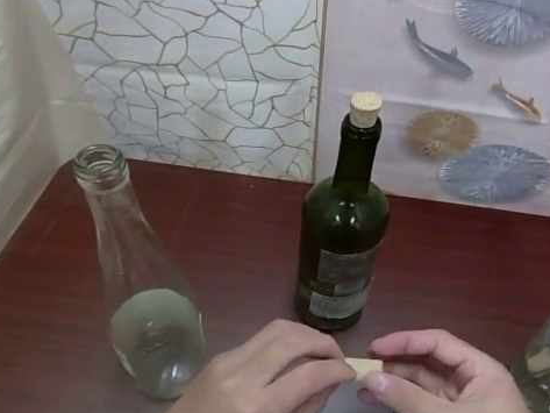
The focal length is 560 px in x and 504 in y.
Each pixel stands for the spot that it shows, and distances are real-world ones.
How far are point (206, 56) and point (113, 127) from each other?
0.677 ft

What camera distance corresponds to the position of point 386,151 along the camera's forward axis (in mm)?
658

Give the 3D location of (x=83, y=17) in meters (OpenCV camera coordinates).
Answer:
(-0.184, -0.202, 0.547)

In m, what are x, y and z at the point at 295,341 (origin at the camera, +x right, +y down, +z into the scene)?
(0.013, 0.095, 0.359)

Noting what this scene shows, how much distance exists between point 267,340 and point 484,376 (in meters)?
0.144

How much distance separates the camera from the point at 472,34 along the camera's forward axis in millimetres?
484

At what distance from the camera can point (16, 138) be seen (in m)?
0.632

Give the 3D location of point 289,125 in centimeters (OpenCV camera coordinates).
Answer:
(1.7, -10.3, 64.6)

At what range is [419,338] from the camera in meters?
0.394

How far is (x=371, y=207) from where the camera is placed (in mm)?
458

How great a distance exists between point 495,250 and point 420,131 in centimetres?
20.2

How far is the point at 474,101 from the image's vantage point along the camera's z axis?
1.785 ft

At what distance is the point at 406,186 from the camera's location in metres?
0.702

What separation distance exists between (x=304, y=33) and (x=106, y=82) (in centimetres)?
23.7

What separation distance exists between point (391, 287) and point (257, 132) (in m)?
0.252

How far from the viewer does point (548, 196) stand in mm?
657

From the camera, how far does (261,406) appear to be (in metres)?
0.339
